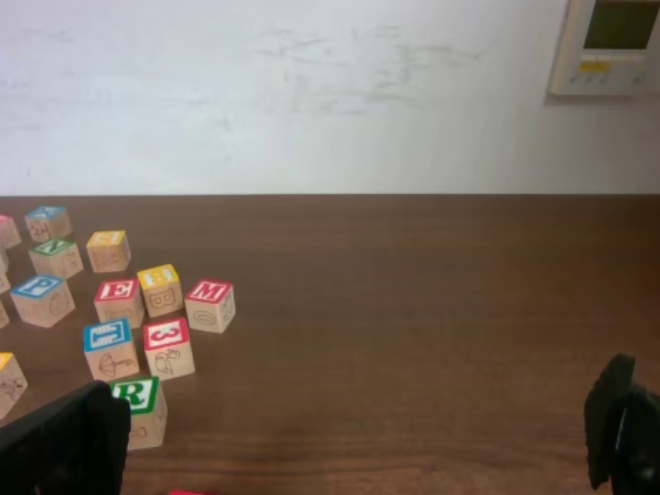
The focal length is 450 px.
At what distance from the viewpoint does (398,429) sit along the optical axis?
0.956ft

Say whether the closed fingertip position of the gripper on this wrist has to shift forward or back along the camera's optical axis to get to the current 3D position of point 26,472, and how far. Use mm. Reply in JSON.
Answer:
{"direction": "back", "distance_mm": 29}

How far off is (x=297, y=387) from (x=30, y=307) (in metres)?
0.234

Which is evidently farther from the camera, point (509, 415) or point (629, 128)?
point (629, 128)

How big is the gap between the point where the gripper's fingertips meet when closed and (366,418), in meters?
0.220

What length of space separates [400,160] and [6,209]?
20.50 inches

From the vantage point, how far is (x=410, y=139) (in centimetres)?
60.6

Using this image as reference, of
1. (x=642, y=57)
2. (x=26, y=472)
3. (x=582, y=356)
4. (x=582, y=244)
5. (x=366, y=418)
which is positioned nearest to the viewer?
(x=26, y=472)

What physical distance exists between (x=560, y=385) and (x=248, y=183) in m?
0.453

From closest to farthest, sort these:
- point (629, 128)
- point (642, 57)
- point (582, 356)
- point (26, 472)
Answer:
point (26, 472) → point (582, 356) → point (642, 57) → point (629, 128)

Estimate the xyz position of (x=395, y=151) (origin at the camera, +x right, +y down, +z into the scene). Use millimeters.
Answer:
(91, -132, 614)

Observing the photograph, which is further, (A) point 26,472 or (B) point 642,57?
(B) point 642,57

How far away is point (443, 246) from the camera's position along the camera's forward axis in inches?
20.12

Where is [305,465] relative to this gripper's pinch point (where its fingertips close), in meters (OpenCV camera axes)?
(-0.015, 0.097, 0.173)

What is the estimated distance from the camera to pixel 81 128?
0.571 meters

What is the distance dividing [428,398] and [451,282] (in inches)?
6.27

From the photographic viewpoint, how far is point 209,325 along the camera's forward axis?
370 millimetres

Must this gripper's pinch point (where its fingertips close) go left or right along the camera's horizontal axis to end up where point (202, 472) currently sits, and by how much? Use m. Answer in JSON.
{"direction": "left", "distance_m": 0.076}

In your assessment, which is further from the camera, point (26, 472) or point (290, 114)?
point (290, 114)

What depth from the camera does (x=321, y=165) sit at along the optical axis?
61.6 cm

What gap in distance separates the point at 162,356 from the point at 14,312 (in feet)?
0.575

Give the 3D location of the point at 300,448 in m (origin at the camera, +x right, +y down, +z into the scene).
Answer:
(-0.018, 0.126, 0.278)

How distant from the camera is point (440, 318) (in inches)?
15.54

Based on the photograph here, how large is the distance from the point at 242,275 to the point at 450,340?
0.689 ft

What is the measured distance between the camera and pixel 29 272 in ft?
1.467

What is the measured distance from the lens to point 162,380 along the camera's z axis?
1.069 ft

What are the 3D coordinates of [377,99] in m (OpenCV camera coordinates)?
(0.062, -0.192, 0.577)
